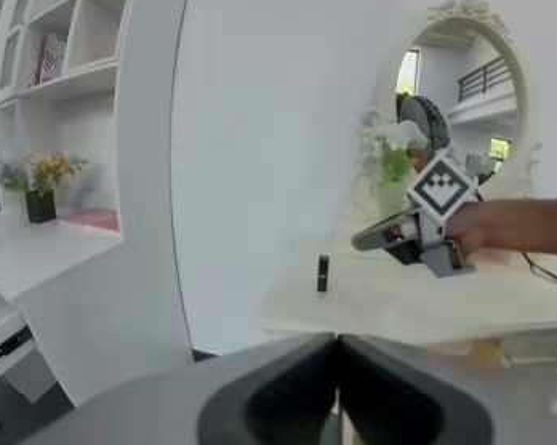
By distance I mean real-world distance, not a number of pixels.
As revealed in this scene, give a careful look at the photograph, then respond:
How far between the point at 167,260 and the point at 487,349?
3.388ft

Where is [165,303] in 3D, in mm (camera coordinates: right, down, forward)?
(-456, 319, 934)

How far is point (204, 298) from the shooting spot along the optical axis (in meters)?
1.017

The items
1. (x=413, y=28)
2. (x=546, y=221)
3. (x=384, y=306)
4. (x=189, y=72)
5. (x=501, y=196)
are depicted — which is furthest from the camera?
(x=189, y=72)

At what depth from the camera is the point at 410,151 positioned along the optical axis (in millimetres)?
522

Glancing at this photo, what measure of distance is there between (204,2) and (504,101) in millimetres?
1120

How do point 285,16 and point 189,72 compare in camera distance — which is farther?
point 189,72

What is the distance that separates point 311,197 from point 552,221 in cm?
64.3

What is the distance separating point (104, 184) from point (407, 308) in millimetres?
1205

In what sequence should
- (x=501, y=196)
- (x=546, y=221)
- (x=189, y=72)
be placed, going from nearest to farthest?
(x=546, y=221) → (x=501, y=196) → (x=189, y=72)

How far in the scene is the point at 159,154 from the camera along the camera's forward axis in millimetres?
816

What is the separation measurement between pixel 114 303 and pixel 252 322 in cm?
52.6

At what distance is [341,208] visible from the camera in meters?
0.746

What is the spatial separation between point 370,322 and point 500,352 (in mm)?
295

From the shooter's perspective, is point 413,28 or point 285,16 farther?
point 285,16

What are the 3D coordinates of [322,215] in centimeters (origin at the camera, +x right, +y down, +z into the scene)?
(14.3, -2.4, 78.1)

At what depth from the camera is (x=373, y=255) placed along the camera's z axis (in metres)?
0.622

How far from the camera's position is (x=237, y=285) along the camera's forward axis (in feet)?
3.118

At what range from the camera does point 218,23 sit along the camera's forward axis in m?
0.699

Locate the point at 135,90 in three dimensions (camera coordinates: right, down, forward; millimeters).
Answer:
(-444, -385, 643)

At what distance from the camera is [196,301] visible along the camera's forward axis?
103.5 cm

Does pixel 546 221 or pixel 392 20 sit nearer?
pixel 546 221

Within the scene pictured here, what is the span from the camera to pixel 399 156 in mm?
525
